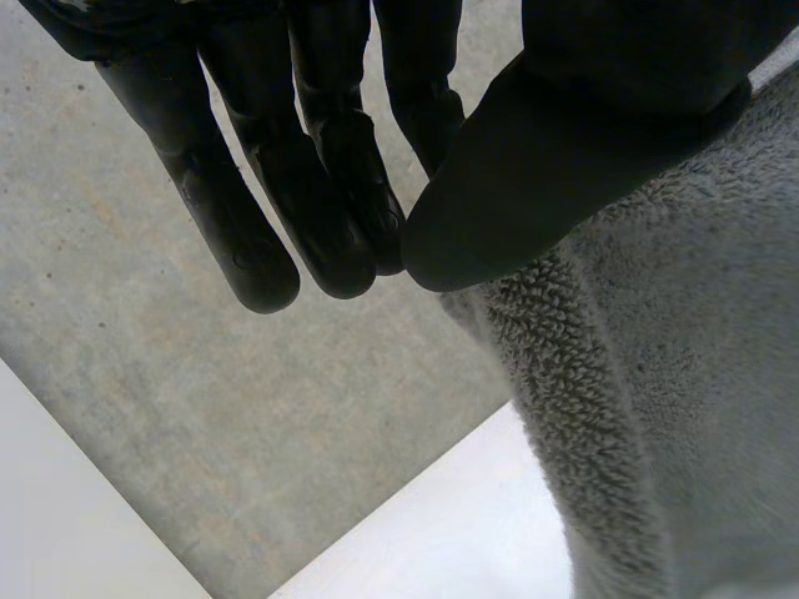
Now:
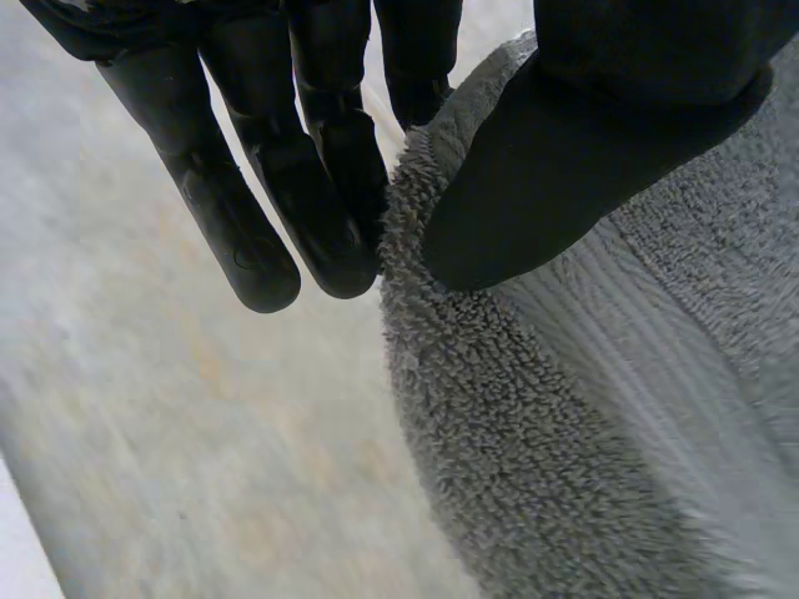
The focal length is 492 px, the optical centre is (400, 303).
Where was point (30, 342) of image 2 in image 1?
out of view
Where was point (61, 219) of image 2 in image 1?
out of view
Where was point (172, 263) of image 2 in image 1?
[69, 136]
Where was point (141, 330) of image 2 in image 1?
[50, 194]
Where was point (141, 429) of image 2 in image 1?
[66, 275]
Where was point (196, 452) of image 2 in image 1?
[115, 291]
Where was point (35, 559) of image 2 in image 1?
[0, 368]
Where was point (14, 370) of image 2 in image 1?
out of view
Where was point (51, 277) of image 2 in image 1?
out of view
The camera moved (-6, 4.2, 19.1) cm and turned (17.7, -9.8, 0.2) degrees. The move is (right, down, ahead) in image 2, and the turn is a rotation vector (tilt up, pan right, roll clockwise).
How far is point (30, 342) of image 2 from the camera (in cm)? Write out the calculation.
Same point in image 1: out of view, so can't triangulate
Depth ≈ 54.1 cm
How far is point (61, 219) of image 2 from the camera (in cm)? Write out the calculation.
Same point in image 1: out of view, so can't triangulate
Depth ≈ 57.9 cm
